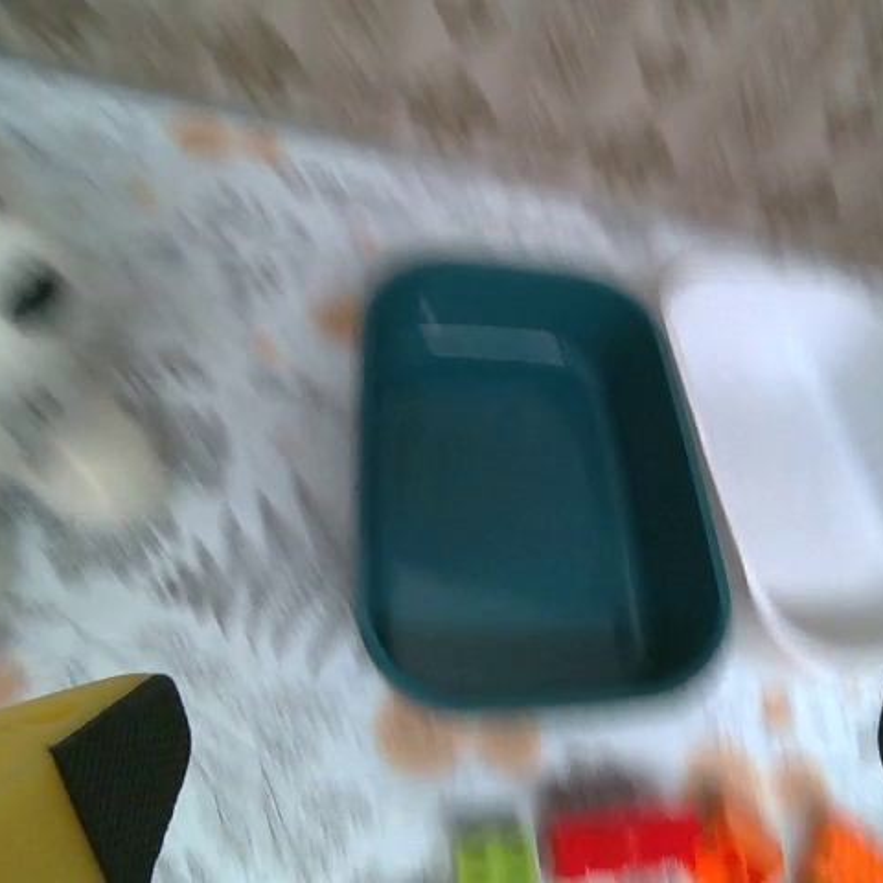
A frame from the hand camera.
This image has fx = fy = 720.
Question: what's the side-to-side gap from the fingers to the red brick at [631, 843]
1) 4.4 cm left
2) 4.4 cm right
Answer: 2) 4.4 cm right

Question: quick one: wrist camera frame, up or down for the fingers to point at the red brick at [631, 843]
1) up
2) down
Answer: 2) down

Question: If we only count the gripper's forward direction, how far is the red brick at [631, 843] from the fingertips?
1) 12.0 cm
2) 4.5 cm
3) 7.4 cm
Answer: 1) 12.0 cm

